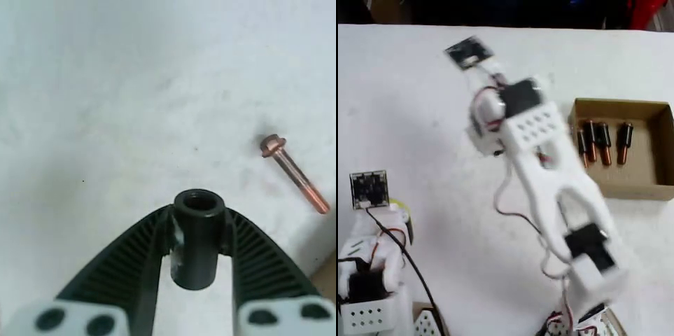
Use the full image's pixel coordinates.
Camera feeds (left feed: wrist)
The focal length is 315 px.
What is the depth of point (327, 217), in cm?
24.6
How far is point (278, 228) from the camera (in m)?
0.248
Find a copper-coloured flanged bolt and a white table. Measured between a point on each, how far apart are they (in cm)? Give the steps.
Copper-coloured flanged bolt: pixel (293, 174), depth ≈ 23.2 cm
White table: pixel (80, 84), depth ≈ 22.9 cm
Difference across the image ≈ 16.8 cm
Depth difference = 23.2 − 22.9 = 0.3 cm
Straight-line distance = √(difference across the image² + depth difference²) = √(16.8² + 0.3²) = 16.8 cm
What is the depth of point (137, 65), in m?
0.227
